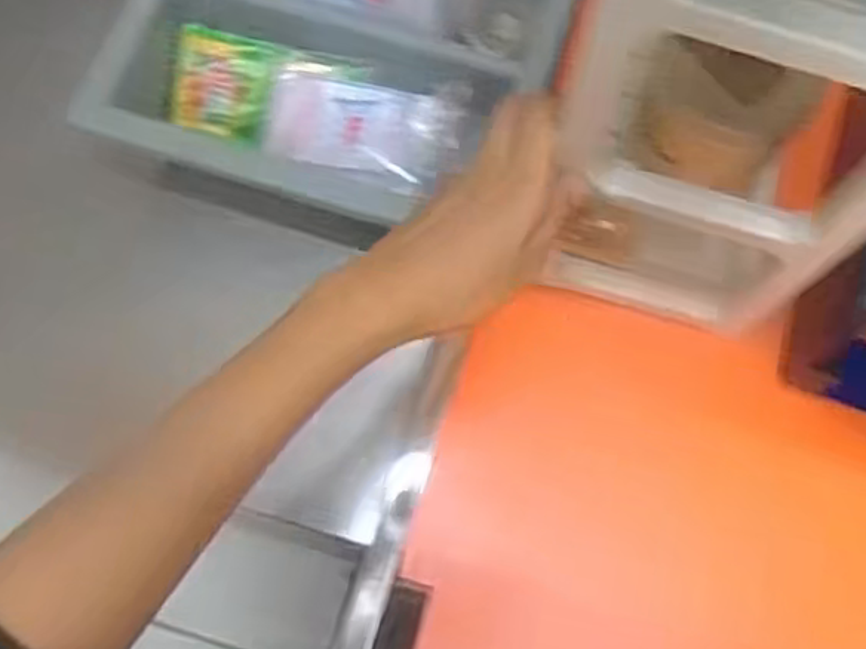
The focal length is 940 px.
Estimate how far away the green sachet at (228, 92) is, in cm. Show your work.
Endpoints: (170, 73), (271, 100)
True size ~ 7.5 cm
Size in pixels = sqrt((271 - 170)**2 + (100 - 73)**2) = 105 px
Depth = focal length * true size / size in pixels = 940 * 7.5 / 105 = 67.1 cm
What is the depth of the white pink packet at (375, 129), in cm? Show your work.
Endpoints: (267, 100), (458, 152)
True size ~ 13.9 cm
Size in pixels = sqrt((458 - 267)**2 + (152 - 100)**2) = 198 px
Depth = focal length * true size / size in pixels = 940 * 13.9 / 198 = 66.0 cm
